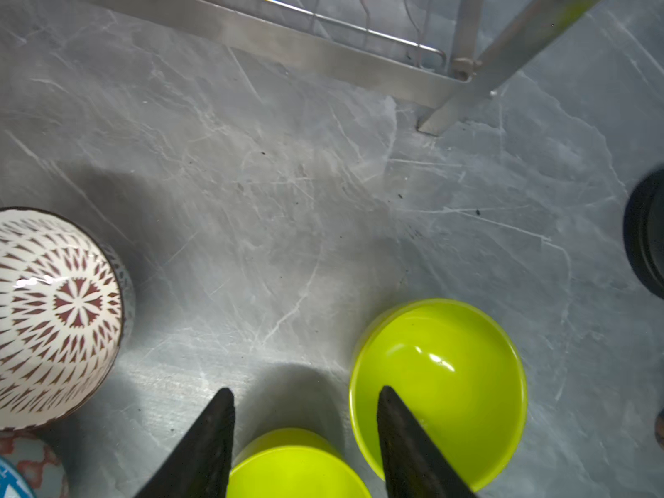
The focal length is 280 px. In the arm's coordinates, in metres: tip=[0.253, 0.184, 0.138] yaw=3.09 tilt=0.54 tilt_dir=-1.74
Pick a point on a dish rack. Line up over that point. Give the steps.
Dish rack: pixel (402, 45)
Spot straight below the gripper: (297, 323)
Error right in the image ~ 0.089 m
Error up in the image ~ 0.220 m
Image right, in the arm's axes = (cos(yaw), sin(yaw)) = (cos(3.09), sin(3.09)) = (-0.999, 0.052)
Image up, in the arm's axes = (-sin(yaw), cos(yaw)) = (-0.052, -0.999)
Move = error right * image right + error up * image up = 0.089 * (-0.999, 0.052) + 0.220 * (-0.052, -0.999) = (-0.100, -0.215) m
New position = tip + move = (0.253, 0.184) + (-0.100, -0.215) = (0.153, -0.031) m
Length of the move = sqrt((-0.100)**2 + (-0.215)**2) = 0.237 m
Lined up before moving (within 0.02 m)? 0.237 >= 0.02, so no
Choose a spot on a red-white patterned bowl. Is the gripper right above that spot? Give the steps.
Red-white patterned bowl: pixel (20, 305)
Spot straight below the gripper: (297, 323)
Error right in the image ~ -0.194 m
Error up in the image ~ 0.016 m
Image right, in the arm's axes = (cos(yaw), sin(yaw)) = (cos(3.09), sin(3.09)) = (-0.999, 0.052)
Image up, in the arm's axes = (-sin(yaw), cos(yaw)) = (-0.052, -0.999)
Move = error right * image right + error up * image up = -0.194 * (-0.999, 0.052) + 0.016 * (-0.052, -0.999) = (0.193, -0.026) m
New position = tip + move = (0.253, 0.184) + (0.193, -0.026) = (0.446, 0.158) m
Length of the move = sqrt(0.193**2 + (-0.026)**2) = 0.195 m
Lined up (within 0.02 m)? 0.195 >= 0.02, so no
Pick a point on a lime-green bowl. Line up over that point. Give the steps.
Lime-green bowl: pixel (435, 350)
Spot straight below the gripper: (297, 323)
Error right in the image ~ 0.109 m
Error up in the image ~ -0.018 m
Image right, in the arm's axes = (cos(yaw), sin(yaw)) = (cos(3.09), sin(3.09)) = (-0.999, 0.052)
Image up, in the arm's axes = (-sin(yaw), cos(yaw)) = (-0.052, -0.999)
Move = error right * image right + error up * image up = 0.109 * (-0.999, 0.052) + (-0.018) * (-0.052, -0.999) = (-0.108, 0.024) m
New position = tip + move = (0.253, 0.184) + (-0.108, 0.024) = (0.145, 0.208) m
Length of the move = sqrt((-0.108)**2 + 0.024**2) = 0.111 m
Lined up before moving (within 0.02 m)? 0.111 >= 0.02, so no
